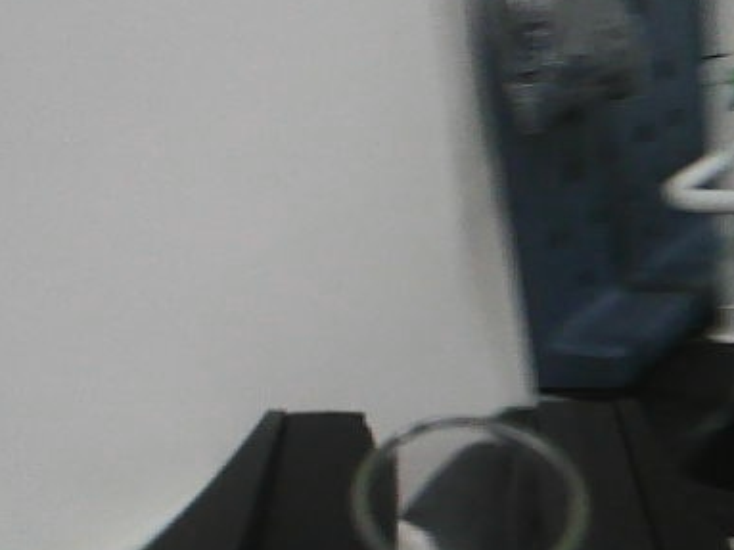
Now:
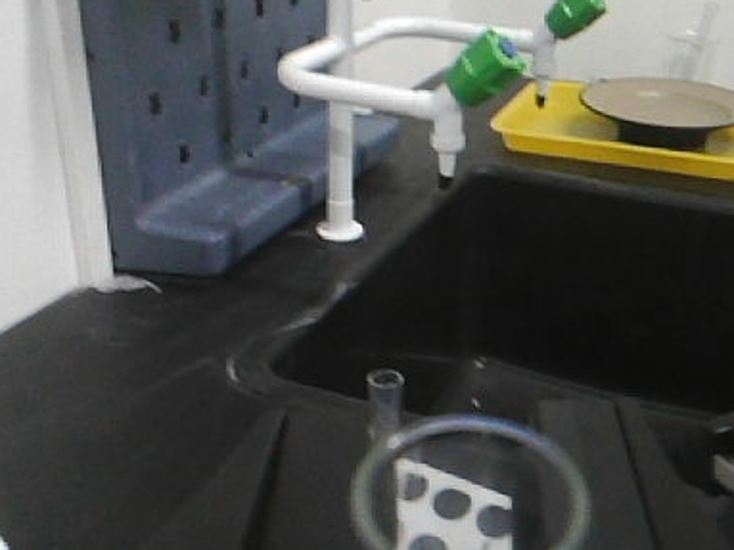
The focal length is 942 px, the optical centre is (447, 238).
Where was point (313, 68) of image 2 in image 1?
[698, 185]
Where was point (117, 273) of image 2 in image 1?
[542, 392]
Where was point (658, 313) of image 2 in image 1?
out of view
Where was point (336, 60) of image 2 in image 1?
[720, 174]
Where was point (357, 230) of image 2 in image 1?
out of view
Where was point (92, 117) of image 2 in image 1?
[510, 255]
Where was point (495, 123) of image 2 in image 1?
out of view
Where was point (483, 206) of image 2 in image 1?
out of view
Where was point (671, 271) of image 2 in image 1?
out of view
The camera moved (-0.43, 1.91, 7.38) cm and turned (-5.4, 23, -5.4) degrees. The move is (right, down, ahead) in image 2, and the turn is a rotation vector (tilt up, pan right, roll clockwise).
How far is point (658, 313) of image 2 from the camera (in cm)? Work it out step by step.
Same point in image 1: out of view, so can't triangulate
Depth: about 106.9 cm
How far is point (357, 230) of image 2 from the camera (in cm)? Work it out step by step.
Same point in image 1: out of view, so can't triangulate
Depth: about 91.3 cm
